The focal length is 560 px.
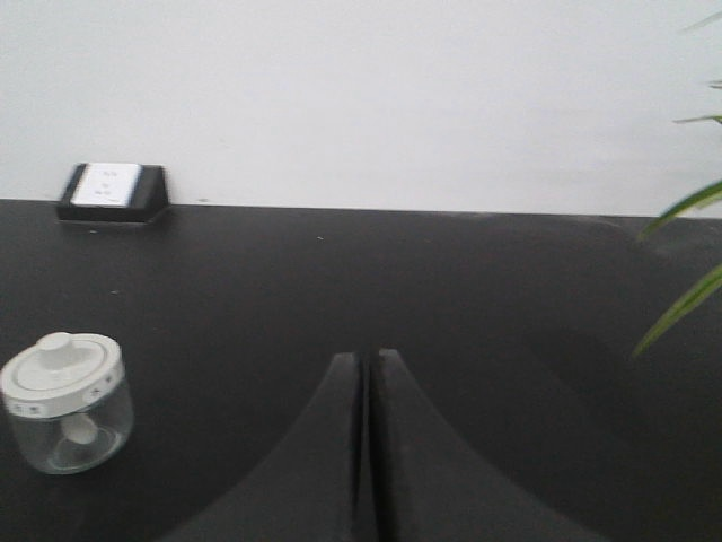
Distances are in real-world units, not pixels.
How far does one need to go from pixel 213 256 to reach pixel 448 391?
397 mm

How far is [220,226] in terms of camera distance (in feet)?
2.833

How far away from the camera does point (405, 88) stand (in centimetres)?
83.6

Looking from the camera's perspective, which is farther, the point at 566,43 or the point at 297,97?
the point at 297,97

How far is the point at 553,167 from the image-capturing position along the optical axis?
0.873m

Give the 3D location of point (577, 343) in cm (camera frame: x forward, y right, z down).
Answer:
(57.8, 22.3, 9.4)

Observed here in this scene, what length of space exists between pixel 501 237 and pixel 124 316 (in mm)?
517

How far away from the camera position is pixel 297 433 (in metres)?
0.086

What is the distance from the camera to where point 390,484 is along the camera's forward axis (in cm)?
7.3

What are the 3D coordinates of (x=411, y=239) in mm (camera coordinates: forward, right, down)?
(811, 74, -18)

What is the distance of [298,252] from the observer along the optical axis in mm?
773

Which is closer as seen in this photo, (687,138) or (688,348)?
(688,348)

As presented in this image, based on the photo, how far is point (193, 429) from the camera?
46.6cm

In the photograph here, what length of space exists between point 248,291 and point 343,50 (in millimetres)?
388

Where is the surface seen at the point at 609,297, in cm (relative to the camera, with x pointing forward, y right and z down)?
(66.5, 29.6, 5.4)

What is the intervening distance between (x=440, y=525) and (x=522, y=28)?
830mm

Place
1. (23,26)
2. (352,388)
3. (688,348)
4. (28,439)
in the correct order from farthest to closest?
(23,26) > (688,348) > (28,439) > (352,388)

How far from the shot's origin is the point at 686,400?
1.640 ft

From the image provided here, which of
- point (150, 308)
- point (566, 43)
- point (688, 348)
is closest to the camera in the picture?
point (688, 348)

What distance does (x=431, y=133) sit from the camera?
0.864 m

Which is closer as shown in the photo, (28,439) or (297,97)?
(28,439)

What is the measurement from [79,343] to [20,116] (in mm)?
652

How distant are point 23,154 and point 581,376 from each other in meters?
0.919
